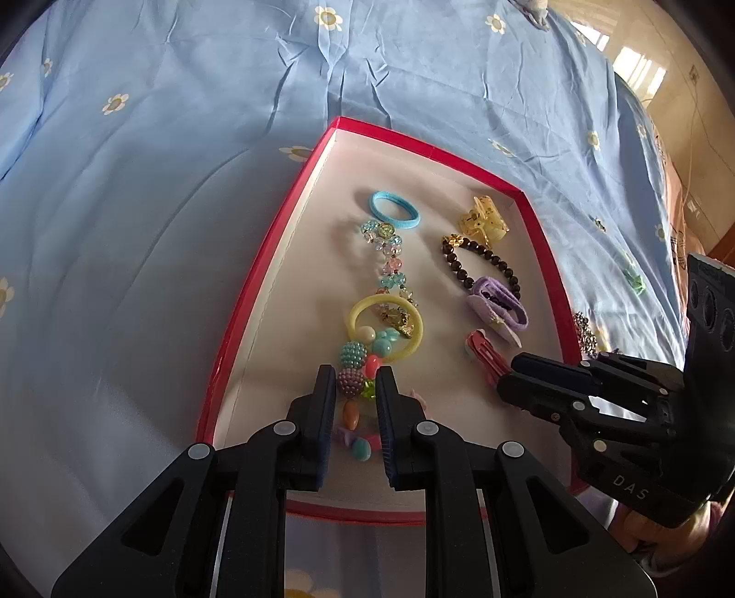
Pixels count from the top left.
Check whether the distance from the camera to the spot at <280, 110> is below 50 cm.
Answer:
Yes
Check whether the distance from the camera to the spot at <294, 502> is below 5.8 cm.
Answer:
No
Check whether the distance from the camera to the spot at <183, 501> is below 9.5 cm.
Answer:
Yes
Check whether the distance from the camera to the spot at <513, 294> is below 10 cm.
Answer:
No
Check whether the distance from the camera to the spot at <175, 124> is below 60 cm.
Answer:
Yes
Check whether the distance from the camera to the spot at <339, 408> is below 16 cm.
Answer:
Yes
